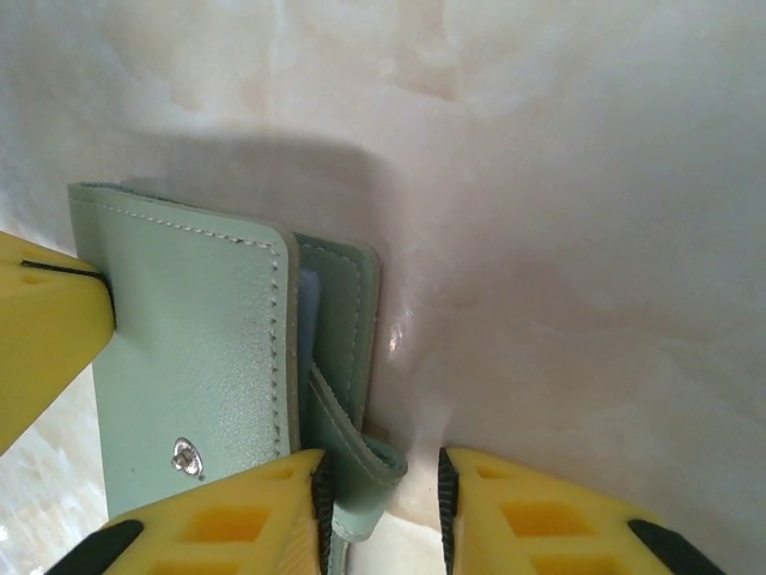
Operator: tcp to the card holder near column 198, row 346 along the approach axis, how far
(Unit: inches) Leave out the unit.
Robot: 0.5
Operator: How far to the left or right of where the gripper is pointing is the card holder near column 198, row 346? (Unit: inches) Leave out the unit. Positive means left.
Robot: 1.5
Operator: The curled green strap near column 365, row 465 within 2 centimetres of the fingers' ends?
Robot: Yes
